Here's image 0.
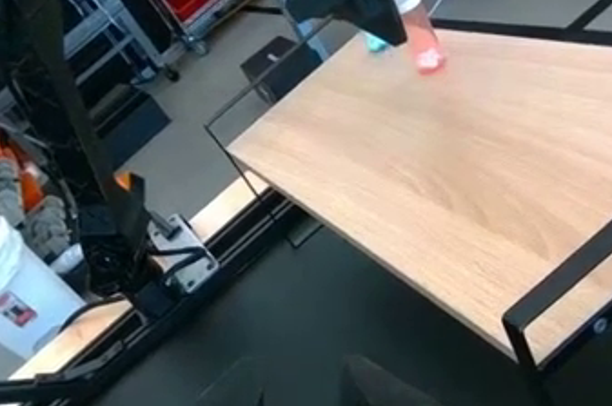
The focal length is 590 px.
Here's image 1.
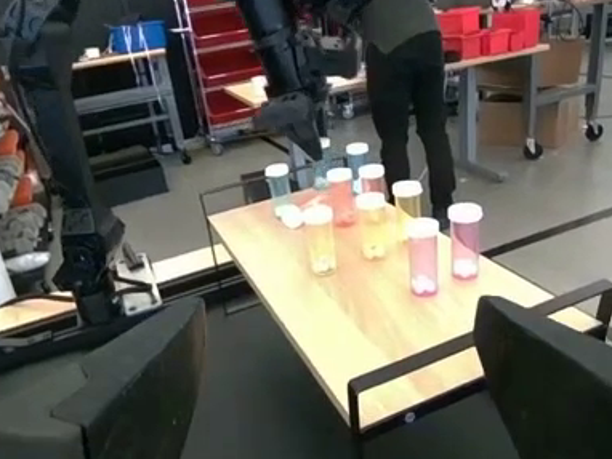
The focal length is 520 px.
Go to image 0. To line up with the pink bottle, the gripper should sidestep right.
